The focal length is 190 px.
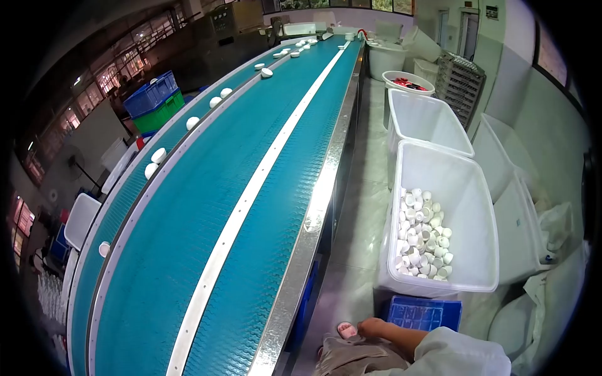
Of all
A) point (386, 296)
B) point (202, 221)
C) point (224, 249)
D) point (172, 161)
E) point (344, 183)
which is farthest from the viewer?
point (344, 183)

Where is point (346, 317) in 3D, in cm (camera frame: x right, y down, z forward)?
(29.6, 81.2, 109.1)

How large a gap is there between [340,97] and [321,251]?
91.7 cm

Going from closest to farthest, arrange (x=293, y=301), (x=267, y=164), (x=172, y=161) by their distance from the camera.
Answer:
1. (x=293, y=301)
2. (x=267, y=164)
3. (x=172, y=161)

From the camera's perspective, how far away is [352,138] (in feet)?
5.218

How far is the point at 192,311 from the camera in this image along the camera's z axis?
0.422 metres

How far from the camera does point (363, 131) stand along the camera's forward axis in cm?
209.8

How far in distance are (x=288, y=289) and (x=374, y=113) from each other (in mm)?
2825

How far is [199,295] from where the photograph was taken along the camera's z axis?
0.454 meters

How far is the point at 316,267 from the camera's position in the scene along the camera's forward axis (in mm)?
1090

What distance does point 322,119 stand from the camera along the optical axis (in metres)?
0.890

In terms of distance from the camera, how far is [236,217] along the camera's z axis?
1.984ft

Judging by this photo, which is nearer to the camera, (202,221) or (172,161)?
(202,221)

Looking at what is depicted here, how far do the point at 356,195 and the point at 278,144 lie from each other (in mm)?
940

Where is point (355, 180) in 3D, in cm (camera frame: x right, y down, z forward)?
(44.9, -12.9, 158.5)

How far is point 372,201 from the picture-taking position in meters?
1.586

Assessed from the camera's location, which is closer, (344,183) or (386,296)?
(386,296)

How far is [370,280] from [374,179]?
918 millimetres

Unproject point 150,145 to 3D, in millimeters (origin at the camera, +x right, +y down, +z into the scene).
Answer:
(-1059, -355, 1011)

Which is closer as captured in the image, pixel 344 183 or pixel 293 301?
pixel 293 301

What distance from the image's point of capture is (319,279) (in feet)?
3.460

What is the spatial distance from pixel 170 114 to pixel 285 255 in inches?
76.08

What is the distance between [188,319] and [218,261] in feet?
0.712
